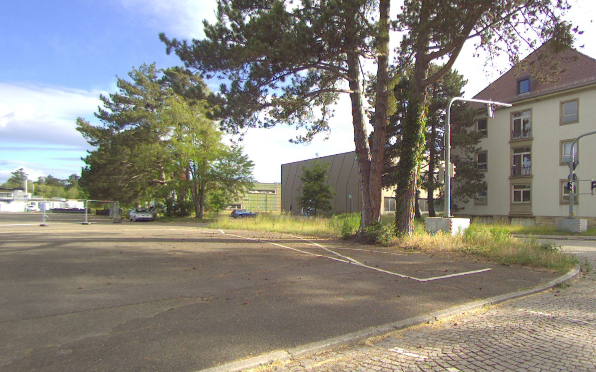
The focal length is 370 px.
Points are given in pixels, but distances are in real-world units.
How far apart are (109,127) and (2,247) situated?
38032 millimetres

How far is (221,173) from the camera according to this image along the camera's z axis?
40.7 metres

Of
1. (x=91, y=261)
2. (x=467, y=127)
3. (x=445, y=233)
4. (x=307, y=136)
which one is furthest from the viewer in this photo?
(x=467, y=127)

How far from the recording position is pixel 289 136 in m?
20.1

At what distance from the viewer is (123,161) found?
45.9 metres

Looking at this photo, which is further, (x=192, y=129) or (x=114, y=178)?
(x=192, y=129)

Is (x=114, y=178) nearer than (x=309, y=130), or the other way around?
(x=309, y=130)

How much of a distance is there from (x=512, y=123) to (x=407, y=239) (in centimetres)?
3293

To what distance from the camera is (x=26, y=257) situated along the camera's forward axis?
8.86 metres

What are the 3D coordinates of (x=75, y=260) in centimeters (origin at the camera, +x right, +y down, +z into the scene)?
(-493, 159, 847)

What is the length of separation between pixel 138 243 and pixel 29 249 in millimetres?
2593

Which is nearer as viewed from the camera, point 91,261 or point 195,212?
point 91,261

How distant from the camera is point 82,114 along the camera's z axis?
43.3 metres

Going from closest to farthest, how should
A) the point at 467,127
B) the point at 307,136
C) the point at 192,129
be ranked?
the point at 307,136
the point at 467,127
the point at 192,129

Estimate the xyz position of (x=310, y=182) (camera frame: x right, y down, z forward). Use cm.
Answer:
(151, -37, 4378)

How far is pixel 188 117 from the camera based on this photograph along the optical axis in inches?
1524

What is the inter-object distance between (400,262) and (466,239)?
5.09 metres

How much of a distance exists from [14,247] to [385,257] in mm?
9805

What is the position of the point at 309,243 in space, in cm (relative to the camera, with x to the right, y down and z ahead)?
(39, 189, 1271)

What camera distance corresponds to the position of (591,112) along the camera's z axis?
103 ft

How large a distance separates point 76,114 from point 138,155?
30.8ft

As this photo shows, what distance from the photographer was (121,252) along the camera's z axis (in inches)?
386

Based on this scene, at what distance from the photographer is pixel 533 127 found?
3553 cm
